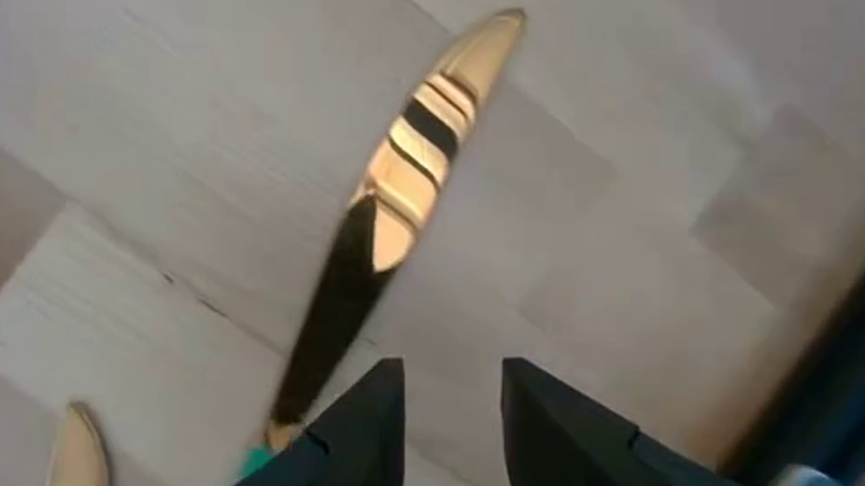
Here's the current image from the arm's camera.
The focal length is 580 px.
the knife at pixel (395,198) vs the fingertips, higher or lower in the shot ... higher
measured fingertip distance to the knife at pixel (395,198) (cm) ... 6
